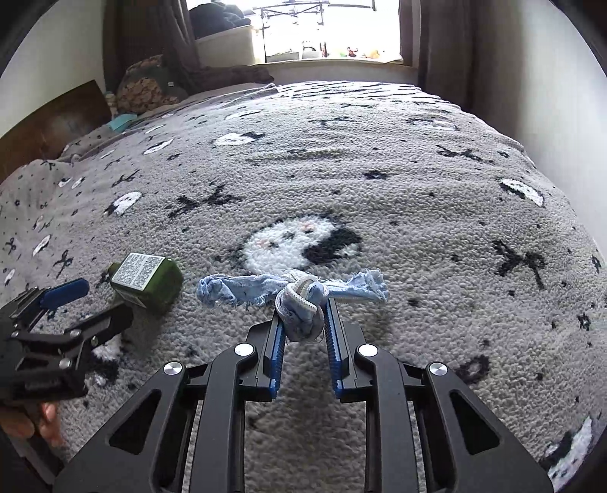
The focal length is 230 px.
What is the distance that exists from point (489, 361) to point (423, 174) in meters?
0.22

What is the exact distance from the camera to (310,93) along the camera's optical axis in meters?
0.69

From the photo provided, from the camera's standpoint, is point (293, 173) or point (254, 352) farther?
point (293, 173)

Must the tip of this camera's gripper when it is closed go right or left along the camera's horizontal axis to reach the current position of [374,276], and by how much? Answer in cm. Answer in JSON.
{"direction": "right", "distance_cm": 4.5}

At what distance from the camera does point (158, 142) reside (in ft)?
1.61

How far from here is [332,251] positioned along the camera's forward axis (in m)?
0.18

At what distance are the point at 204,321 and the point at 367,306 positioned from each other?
11.2 centimetres

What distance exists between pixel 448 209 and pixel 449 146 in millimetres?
189

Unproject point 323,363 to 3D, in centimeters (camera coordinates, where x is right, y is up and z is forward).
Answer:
(1.2, -6.6, 12.4)

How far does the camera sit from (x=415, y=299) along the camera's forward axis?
145 mm

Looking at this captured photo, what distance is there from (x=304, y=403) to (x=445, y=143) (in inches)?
16.13

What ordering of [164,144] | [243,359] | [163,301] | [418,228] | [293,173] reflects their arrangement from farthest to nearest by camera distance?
[164,144]
[293,173]
[418,228]
[163,301]
[243,359]

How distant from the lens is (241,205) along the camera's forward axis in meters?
0.23

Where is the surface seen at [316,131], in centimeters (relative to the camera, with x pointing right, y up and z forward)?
(2.3, 20.1, 36.1)

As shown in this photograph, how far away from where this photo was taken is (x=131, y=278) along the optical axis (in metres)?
0.15

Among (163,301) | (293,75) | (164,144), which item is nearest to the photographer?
(163,301)

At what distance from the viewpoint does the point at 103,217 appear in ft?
0.92

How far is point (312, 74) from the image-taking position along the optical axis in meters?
1.14

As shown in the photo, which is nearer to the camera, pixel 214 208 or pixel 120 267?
pixel 120 267

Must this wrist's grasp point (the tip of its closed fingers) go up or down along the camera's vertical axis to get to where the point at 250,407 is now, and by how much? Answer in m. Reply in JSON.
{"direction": "down", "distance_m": 0.053}

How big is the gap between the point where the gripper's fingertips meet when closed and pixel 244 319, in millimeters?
46

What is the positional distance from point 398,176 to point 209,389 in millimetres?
269

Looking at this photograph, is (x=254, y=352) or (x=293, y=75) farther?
(x=293, y=75)

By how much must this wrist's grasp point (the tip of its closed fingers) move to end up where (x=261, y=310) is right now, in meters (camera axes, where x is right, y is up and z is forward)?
(-0.029, -0.005, 0.024)

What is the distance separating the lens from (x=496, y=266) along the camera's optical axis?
15.3 centimetres

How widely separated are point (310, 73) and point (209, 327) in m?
1.51

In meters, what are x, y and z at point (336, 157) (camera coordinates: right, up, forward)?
(0.045, 0.122, 0.291)
